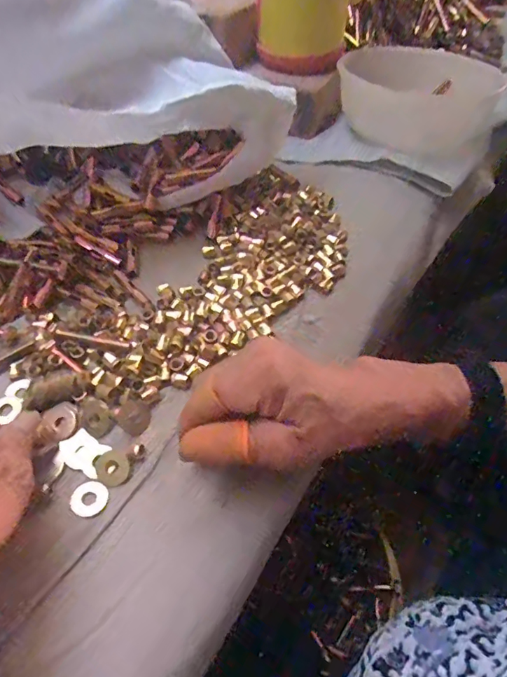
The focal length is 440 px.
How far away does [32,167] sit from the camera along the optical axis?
40.9cm

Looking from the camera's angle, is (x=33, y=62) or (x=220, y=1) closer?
(x=33, y=62)

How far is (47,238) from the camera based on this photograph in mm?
382

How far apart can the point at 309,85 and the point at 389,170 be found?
0.416ft

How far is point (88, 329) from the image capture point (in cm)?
32.9

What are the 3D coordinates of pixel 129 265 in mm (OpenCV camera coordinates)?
(-103, -60, 369)

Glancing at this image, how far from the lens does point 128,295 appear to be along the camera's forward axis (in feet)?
1.153

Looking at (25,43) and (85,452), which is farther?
(25,43)

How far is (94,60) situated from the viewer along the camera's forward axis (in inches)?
14.54

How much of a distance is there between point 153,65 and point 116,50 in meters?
0.032

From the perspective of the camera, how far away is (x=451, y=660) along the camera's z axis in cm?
25.7

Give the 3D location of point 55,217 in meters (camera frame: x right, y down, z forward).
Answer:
(-0.178, -0.108, 0.397)

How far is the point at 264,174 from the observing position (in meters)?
0.425

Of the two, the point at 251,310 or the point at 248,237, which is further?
the point at 248,237

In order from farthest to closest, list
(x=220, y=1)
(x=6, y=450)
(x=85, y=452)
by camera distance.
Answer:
1. (x=220, y=1)
2. (x=85, y=452)
3. (x=6, y=450)

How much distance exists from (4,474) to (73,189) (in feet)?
0.929

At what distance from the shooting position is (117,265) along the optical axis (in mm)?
372

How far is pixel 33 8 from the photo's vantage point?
351 millimetres

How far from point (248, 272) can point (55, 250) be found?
16.4 centimetres

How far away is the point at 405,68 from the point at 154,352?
0.406 m

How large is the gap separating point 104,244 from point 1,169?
12.7cm

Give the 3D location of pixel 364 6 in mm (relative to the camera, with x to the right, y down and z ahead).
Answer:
(120, -358, 478)

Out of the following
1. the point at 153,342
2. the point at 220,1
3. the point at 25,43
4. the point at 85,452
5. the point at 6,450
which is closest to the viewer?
the point at 6,450
